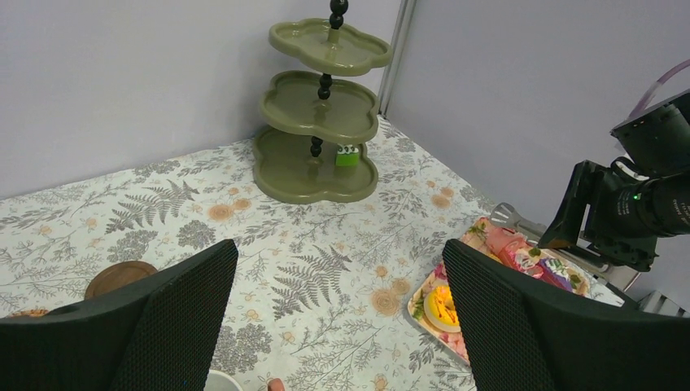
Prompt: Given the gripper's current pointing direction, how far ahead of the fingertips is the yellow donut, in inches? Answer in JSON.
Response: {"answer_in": 4.7}

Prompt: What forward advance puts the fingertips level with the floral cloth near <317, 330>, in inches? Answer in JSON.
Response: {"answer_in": 3.5}

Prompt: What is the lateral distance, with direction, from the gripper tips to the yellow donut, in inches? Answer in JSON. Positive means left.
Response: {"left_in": -5.3}

